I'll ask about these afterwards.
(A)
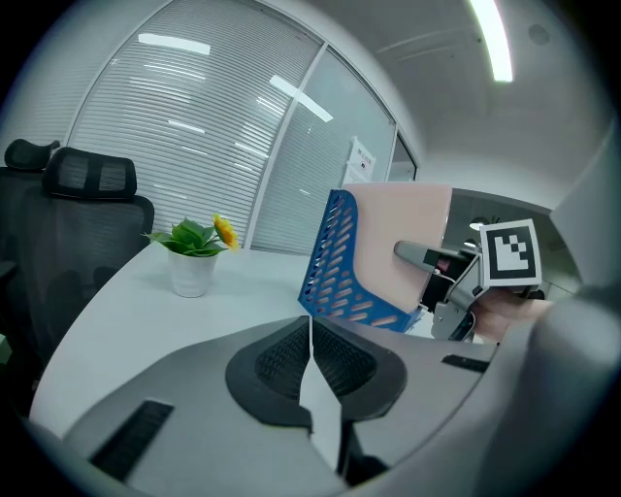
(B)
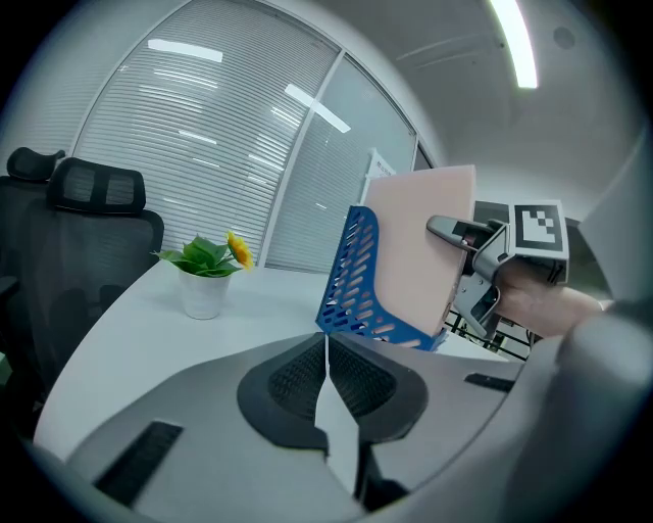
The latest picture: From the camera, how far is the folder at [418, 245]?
About 22.2 cm
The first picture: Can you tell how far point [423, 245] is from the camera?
About 16.6 cm
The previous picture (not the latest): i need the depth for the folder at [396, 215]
About 21.8 cm
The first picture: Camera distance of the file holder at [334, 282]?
About 29.4 cm
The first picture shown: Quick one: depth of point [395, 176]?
About 157.3 cm
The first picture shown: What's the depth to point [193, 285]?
About 23.6 cm
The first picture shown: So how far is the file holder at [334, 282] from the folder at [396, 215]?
About 17.3 cm
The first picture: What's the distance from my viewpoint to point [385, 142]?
About 116.9 cm
